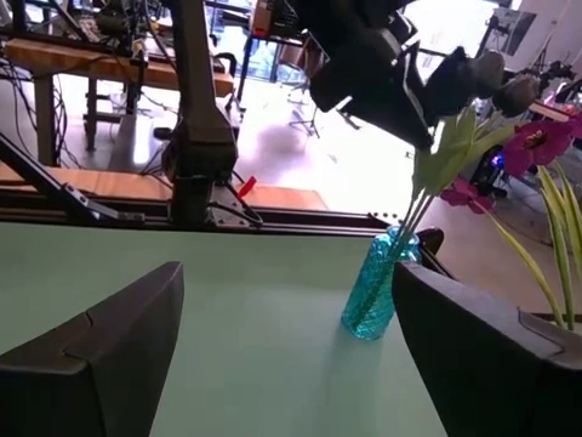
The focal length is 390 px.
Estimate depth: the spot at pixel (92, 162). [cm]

It's 224.1 centimeters away.

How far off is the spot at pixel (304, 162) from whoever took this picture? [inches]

123.0 inches.

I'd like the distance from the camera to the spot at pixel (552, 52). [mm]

Its depth is about 3702 millimeters.

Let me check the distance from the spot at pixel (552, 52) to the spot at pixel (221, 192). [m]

Somewhere around 4.216 meters.

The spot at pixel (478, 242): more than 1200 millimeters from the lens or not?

yep

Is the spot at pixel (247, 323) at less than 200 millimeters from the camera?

nope

